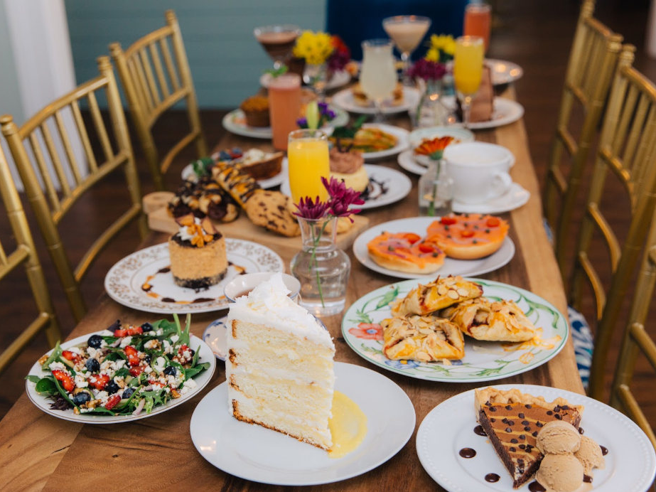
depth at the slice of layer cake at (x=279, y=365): 4.0 ft
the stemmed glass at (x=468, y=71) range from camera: 7.1 ft
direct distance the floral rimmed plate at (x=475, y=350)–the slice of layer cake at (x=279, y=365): 0.9 ft
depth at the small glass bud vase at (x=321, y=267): 4.8 ft
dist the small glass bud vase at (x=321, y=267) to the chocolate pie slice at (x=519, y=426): 1.2 ft
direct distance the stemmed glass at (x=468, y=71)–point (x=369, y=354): 3.2 ft
